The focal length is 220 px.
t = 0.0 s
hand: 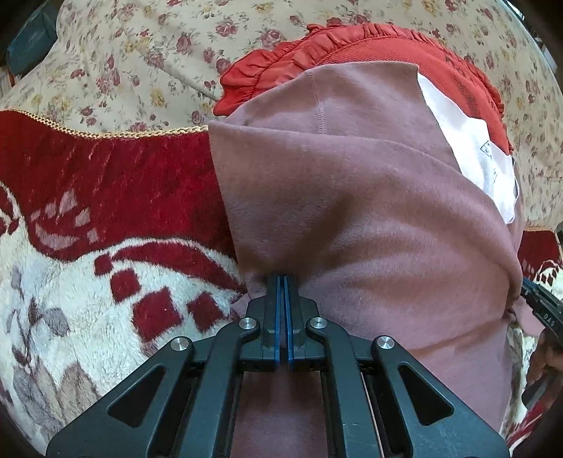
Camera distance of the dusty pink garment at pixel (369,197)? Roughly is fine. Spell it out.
ten centimetres
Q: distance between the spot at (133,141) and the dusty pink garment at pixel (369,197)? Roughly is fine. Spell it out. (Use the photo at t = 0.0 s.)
twenty centimetres
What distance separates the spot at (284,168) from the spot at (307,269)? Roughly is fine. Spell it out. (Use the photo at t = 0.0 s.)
six centimetres
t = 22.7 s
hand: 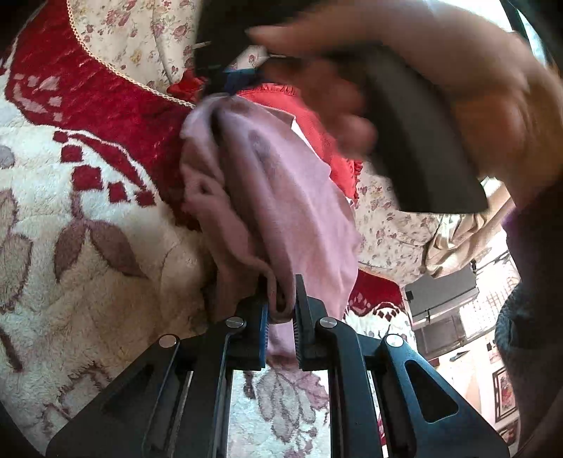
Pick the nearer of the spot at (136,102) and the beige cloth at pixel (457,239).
the spot at (136,102)
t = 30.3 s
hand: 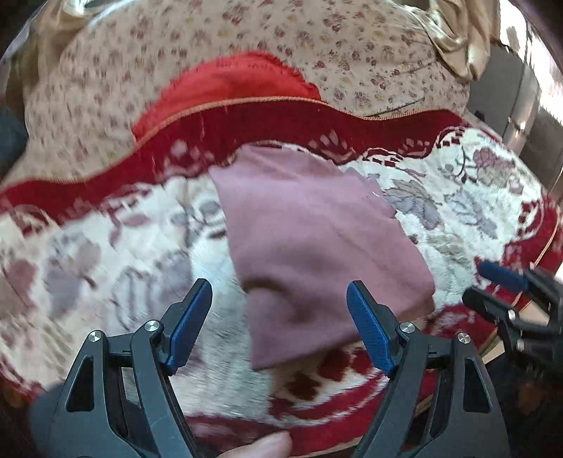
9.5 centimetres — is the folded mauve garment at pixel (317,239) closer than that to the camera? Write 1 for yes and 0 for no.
0
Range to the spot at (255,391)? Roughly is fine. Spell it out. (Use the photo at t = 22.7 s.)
sixteen centimetres
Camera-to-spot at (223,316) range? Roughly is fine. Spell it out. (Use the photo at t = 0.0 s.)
twelve centimetres
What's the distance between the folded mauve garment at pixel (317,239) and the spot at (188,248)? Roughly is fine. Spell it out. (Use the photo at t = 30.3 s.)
thirteen centimetres
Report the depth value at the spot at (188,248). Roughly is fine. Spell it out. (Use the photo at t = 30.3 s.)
twenty-two centimetres
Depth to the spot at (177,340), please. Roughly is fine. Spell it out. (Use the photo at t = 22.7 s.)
seven centimetres
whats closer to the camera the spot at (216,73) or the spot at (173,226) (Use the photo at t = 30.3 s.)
the spot at (173,226)
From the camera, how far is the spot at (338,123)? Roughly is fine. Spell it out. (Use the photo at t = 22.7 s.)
nine centimetres
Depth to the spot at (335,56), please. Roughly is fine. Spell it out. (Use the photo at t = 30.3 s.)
forty-three centimetres
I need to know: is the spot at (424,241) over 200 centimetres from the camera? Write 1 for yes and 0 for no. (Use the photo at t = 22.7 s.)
0
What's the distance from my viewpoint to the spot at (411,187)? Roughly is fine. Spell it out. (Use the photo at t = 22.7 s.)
seven centimetres
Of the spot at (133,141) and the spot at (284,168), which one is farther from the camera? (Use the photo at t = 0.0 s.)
the spot at (133,141)
